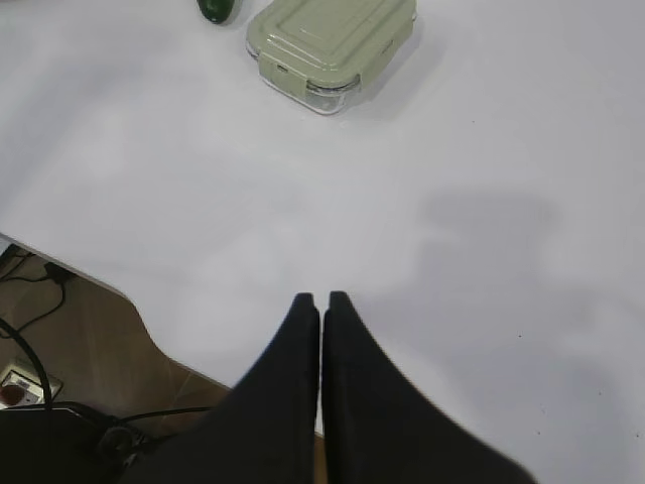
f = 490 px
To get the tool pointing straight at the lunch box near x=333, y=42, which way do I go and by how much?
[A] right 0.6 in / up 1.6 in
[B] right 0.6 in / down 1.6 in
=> A
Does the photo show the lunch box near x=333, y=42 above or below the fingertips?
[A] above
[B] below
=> A
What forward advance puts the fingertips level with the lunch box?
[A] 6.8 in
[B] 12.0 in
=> B
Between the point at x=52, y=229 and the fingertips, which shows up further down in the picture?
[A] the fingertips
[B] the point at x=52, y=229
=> A
